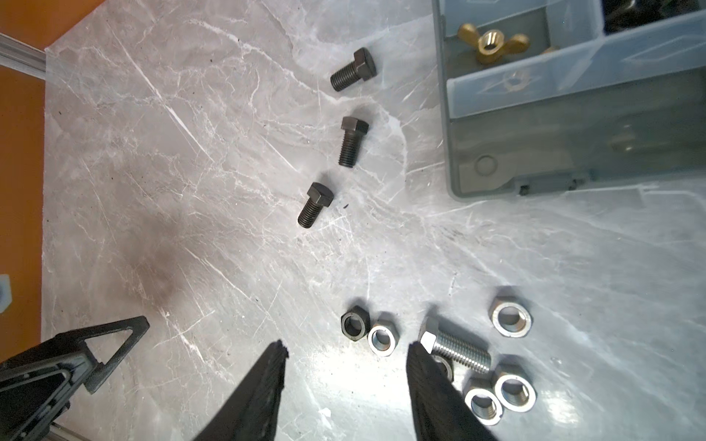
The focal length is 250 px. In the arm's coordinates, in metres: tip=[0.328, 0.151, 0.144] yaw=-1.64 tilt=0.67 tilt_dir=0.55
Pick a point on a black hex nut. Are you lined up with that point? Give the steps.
Black hex nut: at (355, 324)
Where the gripper would land if lowered vertically: (406, 286)
Error right in the picture ≈ -0.046 m
Error up in the picture ≈ -0.036 m
Picture right, in the arm's axes = (cos(yaw), sin(yaw)) = (cos(-1.64), sin(-1.64)) = (-0.069, -0.998)
Picture up, in the arm's axes = (-sin(yaw), cos(yaw)) = (0.998, -0.069)
Move = error right × picture right + error up × picture up = -0.046 × (-0.069, -0.998) + (-0.036) × (0.998, -0.069) = (-0.033, 0.048) m
Goal = tip + move = (0.328, 0.151) + (-0.033, 0.048) = (0.295, 0.199) m
Distance to move = √((-0.033)² + 0.048²) = 0.058 m
Lined up (within 0.02 m)? 0.058 ≥ 0.02, so no
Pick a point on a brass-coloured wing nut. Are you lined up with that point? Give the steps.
Brass-coloured wing nut: at (493, 41)
Where the gripper would land if lowered vertically: (406, 286)
Error right in the picture ≈ 0.071 m
Error up in the picture ≈ 0.177 m
Picture right, in the arm's axes = (cos(yaw), sin(yaw)) = (cos(-1.64), sin(-1.64)) = (-0.069, -0.998)
Picture up, in the arm's axes = (-sin(yaw), cos(yaw)) = (0.998, -0.069)
Move = error right × picture right + error up × picture up = 0.071 × (-0.069, -0.998) + 0.177 × (0.998, -0.069) = (0.172, -0.083) m
Goal = tip + move = (0.328, 0.151) + (0.172, -0.083) = (0.500, 0.068) m
Distance to move = √(0.172² + (-0.083)²) = 0.191 m
Lined up (within 0.02 m)? 0.191 ≥ 0.02, so no
